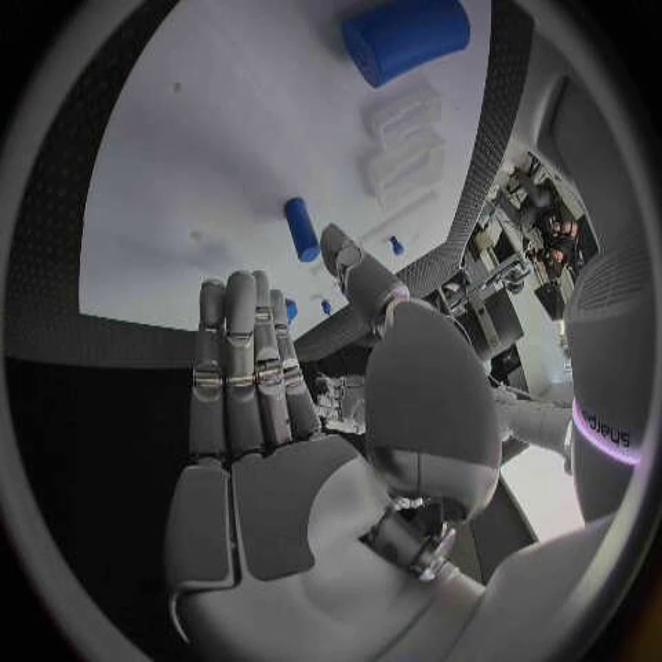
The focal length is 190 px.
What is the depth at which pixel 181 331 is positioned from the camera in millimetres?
203

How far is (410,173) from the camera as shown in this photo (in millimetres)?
140

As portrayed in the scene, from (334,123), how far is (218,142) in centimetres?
7.0

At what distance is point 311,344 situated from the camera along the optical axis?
0.541 m

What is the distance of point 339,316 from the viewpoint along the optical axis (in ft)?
1.409

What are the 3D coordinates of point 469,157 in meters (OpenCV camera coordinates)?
(0.161, -0.154, 0.135)

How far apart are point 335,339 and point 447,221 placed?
1.486ft

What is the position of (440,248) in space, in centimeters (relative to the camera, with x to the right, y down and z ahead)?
(24.2, -13.6, 33.2)

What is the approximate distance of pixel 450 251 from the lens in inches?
14.49

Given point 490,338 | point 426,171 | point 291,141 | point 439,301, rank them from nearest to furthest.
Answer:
point 291,141 → point 426,171 → point 490,338 → point 439,301

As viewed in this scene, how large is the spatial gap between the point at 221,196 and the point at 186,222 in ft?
0.092

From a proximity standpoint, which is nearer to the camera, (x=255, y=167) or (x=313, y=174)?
(x=255, y=167)

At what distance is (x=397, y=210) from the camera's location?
0.183m

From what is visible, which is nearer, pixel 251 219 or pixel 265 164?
pixel 265 164

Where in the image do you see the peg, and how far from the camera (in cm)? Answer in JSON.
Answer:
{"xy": [301, 228], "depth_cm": 11.2}

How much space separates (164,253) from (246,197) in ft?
0.235

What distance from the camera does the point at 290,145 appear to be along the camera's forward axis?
91mm

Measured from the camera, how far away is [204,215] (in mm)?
99
